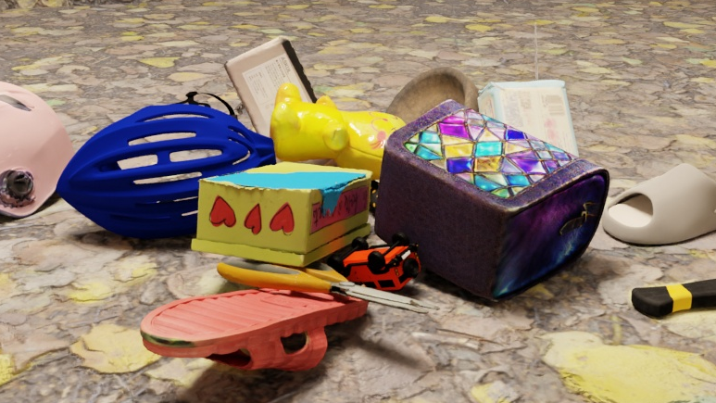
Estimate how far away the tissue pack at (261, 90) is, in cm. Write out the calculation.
Opposite edges: (231, 58), (268, 135)
Real span parallel to the image plane ≈ 11.3 cm
Span in the image = √((268 − 231)² + (135 − 58)²) = 85 px
Focal length ≈ 850 px
Distance = focal length × real span ÷ span in the image = 850 × 11.3 ÷ 85 = 113.0 cm
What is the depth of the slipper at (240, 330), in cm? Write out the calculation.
Opposite edges: (153, 310), (359, 317)
Real span parallel to the image plane ≈ 17.7 cm
Span in the image = √((359 − 153)² + (317 − 310)²) = 206 px
Distance = focal length × real span ÷ span in the image = 850 × 17.7 ÷ 206 = 73.0 cm
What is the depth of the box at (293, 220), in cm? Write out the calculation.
Opposite edges: (198, 205), (368, 221)
Real span parallel to the image plane ≈ 18.2 cm
Span in the image = √((368 − 198)² + (221 − 205)²) = 171 px
Distance = focal length × real span ÷ span in the image = 850 × 18.2 ÷ 171 = 90.5 cm
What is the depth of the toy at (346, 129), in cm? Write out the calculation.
Opposite edges: (271, 117), (383, 152)
Real span parallel to the image plane ≈ 14.8 cm
Span in the image = √((383 − 271)² + (152 − 117)²) = 117 px
Distance = focal length × real span ÷ span in the image = 850 × 14.8 ÷ 117 = 107.5 cm
